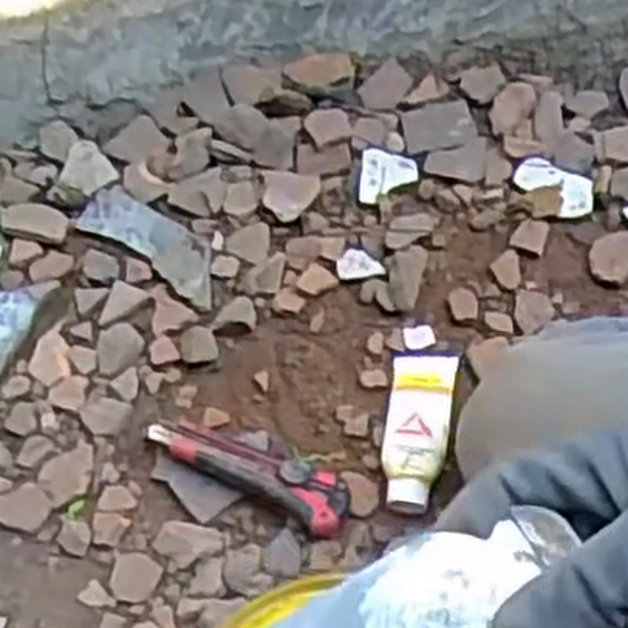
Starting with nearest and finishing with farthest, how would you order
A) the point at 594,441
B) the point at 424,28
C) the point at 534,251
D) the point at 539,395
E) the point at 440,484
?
1. the point at 594,441
2. the point at 539,395
3. the point at 440,484
4. the point at 534,251
5. the point at 424,28

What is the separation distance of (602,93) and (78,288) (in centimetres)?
42.9

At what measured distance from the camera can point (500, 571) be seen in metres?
0.37

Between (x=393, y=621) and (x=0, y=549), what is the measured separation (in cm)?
46.3

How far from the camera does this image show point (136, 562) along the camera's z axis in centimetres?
74.5

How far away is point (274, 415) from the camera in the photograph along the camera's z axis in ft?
2.59

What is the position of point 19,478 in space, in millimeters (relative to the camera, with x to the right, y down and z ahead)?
(-203, 114, 783)

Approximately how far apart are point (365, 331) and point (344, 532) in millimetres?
150

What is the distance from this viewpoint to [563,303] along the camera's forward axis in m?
0.79

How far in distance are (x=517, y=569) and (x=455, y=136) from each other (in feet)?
1.77

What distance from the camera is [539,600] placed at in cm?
34.3

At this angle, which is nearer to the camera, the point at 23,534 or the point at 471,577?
the point at 471,577

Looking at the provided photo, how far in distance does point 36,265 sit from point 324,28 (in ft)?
0.95

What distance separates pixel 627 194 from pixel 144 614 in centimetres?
45.1

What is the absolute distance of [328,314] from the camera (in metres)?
0.81

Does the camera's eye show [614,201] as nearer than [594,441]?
No

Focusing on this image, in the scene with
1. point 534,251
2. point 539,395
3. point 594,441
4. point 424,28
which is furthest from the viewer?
point 424,28

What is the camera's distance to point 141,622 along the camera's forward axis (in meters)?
0.72

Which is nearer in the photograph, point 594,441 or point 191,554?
point 594,441

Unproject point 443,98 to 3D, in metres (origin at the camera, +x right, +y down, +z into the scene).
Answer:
(0.102, -0.169, 0.876)

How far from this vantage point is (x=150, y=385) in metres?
0.80

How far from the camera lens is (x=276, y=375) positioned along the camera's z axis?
80.2 cm

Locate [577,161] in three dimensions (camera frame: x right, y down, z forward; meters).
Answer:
(0.198, -0.114, 0.832)
